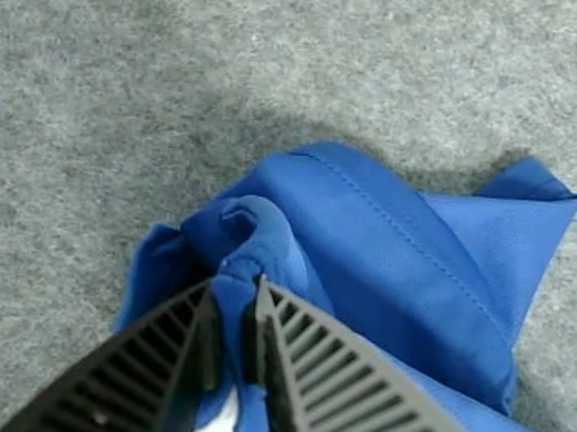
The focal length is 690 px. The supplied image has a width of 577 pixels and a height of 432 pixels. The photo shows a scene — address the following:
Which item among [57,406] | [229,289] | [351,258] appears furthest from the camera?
[351,258]

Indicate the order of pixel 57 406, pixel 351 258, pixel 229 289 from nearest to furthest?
pixel 57 406 → pixel 229 289 → pixel 351 258

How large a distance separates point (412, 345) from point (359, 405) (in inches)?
4.91

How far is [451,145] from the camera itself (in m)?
0.247

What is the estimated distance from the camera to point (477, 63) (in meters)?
0.249

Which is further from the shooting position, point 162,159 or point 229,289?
point 162,159

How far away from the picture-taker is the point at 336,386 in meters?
0.100

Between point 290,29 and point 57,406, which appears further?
point 290,29

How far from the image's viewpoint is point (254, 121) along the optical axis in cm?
23.7

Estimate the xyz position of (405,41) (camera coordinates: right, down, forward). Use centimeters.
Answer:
(4.1, -6.1, 24.5)

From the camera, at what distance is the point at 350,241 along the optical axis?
8.16 inches

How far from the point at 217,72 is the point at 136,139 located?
36mm

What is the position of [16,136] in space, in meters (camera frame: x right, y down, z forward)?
(-0.089, -0.026, 0.223)

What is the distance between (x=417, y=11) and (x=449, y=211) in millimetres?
73

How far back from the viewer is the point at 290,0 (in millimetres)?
239

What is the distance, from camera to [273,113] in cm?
23.8

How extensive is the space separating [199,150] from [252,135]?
19 millimetres

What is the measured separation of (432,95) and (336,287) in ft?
0.267

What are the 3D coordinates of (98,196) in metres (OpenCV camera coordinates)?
(-0.063, -0.006, 0.226)

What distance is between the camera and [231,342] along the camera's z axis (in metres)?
0.133

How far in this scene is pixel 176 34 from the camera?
0.233 m

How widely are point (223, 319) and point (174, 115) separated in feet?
0.382
